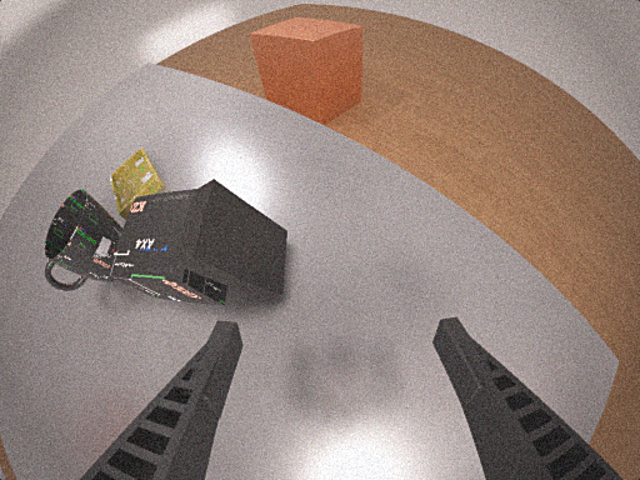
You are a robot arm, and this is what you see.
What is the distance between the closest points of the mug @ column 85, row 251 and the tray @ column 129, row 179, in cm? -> 1.6 centimeters
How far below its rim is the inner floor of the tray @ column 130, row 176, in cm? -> 1.4 centimeters
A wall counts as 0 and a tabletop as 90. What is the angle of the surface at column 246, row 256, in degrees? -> 26 degrees
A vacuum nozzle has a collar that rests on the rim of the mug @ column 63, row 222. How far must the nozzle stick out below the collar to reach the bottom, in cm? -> 9.1 centimeters
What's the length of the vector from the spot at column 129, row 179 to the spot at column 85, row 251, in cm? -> 18.7 centimeters
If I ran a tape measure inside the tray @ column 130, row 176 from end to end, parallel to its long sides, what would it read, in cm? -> 11.0 centimeters
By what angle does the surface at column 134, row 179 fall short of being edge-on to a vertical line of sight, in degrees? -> 90 degrees
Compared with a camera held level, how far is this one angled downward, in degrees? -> 63 degrees
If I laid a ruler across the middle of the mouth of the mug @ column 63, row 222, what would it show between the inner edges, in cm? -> 8.7 centimeters
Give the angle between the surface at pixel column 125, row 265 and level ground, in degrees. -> 0 degrees
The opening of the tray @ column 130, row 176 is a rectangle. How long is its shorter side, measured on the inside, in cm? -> 6.9 centimeters
